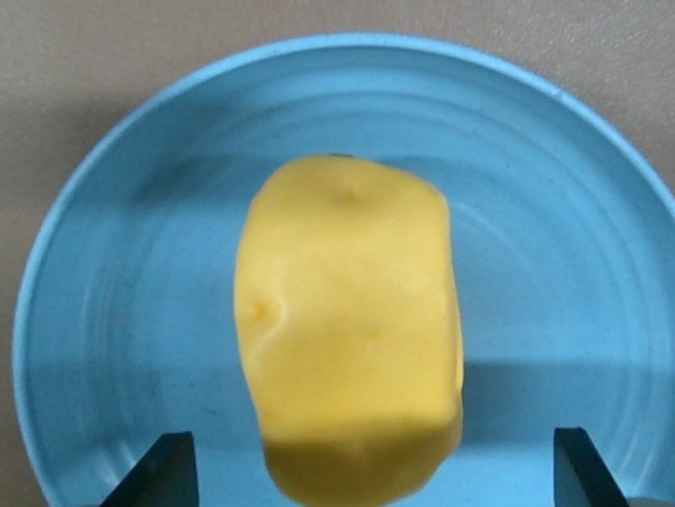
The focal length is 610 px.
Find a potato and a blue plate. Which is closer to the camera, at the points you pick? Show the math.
Potato: pixel (350, 331), depth ≈ 13.8 cm
Blue plate: pixel (601, 236), depth ≈ 16.7 cm
Comparison: 13.8 < 16.7
Answer: potato
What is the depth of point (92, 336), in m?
0.175
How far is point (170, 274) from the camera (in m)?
0.176
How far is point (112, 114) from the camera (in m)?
0.177
